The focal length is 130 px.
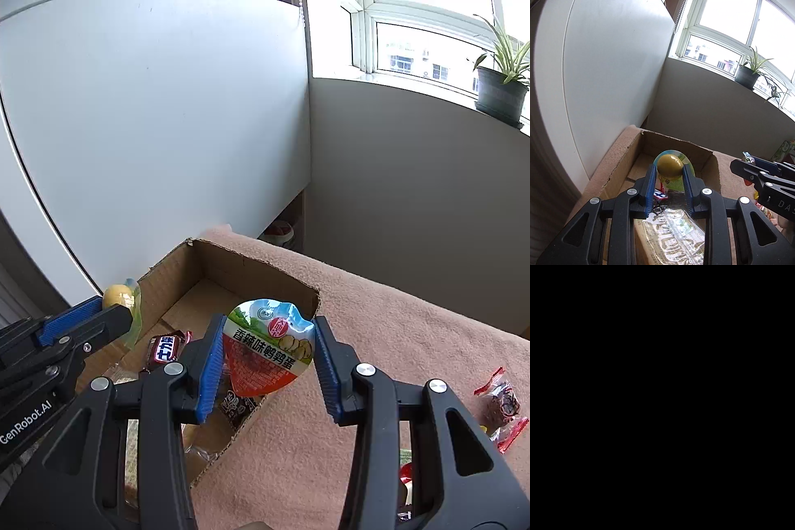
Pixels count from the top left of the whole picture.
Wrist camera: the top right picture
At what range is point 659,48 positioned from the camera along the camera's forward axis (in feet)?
1.385

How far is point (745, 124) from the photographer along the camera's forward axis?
0.713 metres

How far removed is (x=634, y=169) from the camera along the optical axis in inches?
9.59

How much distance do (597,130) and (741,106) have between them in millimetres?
770

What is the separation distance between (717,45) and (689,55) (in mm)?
365

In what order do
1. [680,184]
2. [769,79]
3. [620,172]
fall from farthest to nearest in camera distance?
[769,79] → [620,172] → [680,184]

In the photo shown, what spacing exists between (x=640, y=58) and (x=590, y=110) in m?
0.215

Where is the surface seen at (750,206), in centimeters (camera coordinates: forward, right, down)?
(5.1, 5.2, 4.4)

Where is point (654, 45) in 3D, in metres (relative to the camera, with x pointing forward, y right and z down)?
(0.351, -0.033, -0.295)

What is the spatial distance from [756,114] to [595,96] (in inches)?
34.38

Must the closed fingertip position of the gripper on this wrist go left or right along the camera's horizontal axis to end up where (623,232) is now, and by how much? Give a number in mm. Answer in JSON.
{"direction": "left", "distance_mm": 26}

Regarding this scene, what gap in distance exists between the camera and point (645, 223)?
0.123 meters

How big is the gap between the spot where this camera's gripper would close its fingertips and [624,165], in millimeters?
105

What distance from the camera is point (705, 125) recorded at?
779mm

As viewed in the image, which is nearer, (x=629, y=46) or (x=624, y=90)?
(x=629, y=46)

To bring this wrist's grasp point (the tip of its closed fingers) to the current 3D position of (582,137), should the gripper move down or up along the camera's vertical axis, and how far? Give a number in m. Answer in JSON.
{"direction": "up", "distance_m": 0.031}

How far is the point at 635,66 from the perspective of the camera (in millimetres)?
288

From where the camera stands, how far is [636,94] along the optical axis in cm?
37.9

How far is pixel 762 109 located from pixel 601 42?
896 millimetres

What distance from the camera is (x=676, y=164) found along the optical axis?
0.379 feet

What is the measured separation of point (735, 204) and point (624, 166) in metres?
0.186

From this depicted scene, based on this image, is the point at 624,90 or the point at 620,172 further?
the point at 624,90

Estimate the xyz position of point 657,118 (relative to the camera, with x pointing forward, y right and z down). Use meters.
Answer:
(0.822, -0.036, -0.090)

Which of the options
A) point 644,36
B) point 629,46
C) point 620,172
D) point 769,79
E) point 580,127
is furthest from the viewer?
point 769,79

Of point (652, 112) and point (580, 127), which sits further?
point (652, 112)

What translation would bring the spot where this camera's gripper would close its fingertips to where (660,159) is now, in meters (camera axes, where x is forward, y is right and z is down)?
(-0.009, -0.009, -0.012)

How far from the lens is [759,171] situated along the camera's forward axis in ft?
0.309
